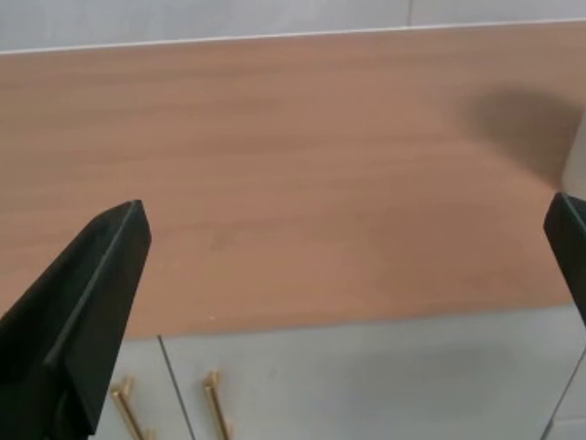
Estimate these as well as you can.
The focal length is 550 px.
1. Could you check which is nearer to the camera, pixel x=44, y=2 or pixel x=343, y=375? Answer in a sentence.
In the depth comparison of pixel x=44, y=2 and pixel x=343, y=375, the closer one is pixel x=343, y=375.
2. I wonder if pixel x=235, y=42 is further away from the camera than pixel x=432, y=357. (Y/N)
Y
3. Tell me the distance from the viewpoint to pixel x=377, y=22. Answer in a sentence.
Pixel x=377, y=22 has a depth from the camera of 35.0 inches.
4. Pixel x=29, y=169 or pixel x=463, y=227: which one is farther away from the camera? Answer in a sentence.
Of pixel x=29, y=169 and pixel x=463, y=227, the one with the larger depth is pixel x=29, y=169.
